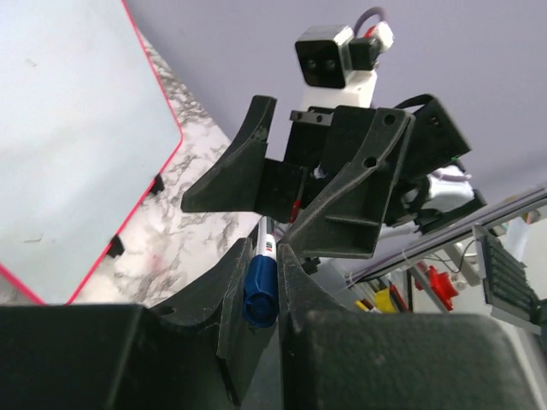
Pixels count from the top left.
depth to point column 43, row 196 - 37cm
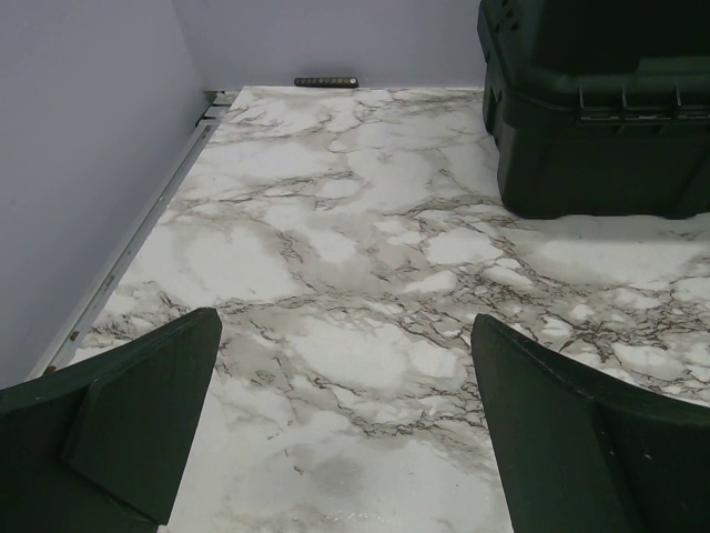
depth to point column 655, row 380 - 26cm
